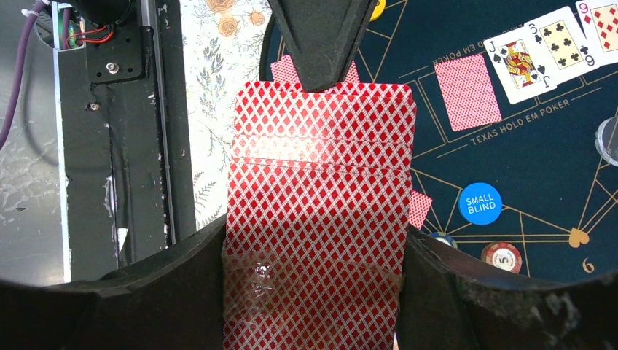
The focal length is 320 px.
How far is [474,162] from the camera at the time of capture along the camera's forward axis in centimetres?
38.0

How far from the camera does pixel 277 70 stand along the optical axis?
39.4cm

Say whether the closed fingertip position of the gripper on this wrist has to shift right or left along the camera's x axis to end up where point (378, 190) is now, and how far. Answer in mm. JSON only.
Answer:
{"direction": "right", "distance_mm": 24}

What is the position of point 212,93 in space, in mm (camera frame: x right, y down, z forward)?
(-127, -108, 400)

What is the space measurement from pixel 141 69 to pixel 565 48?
535 millimetres

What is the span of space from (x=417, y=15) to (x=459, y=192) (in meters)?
0.229

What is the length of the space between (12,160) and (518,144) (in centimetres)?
62.9

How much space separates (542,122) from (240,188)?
0.416 metres

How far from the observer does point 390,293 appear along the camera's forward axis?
0.107 m

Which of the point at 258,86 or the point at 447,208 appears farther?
the point at 447,208

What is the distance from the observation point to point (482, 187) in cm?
37.4

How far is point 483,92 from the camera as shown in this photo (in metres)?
0.387

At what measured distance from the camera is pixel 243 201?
112mm

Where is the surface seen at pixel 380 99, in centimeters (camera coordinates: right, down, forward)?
(2.3, -2.7, 10.9)

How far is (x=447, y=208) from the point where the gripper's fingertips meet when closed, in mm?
278

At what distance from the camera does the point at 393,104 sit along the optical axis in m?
0.108

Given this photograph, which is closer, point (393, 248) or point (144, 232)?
point (393, 248)

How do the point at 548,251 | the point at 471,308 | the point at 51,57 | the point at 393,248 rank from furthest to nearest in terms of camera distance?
1. the point at 51,57
2. the point at 548,251
3. the point at 393,248
4. the point at 471,308

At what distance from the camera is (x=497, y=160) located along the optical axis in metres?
0.379

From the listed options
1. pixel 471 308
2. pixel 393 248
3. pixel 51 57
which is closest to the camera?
pixel 471 308

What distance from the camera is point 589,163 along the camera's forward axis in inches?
14.83

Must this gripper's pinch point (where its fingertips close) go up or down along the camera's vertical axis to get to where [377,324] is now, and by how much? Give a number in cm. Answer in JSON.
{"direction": "down", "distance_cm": 3.2}

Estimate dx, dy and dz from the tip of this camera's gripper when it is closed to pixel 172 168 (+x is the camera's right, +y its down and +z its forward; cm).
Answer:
(-17.4, -3.1, 24.4)

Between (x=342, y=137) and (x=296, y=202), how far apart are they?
0.028 meters

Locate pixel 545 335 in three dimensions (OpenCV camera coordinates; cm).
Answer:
(3.5, 2.4, 4.7)

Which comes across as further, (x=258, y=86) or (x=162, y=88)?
(x=162, y=88)

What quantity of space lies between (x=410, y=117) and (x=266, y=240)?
6.6 centimetres
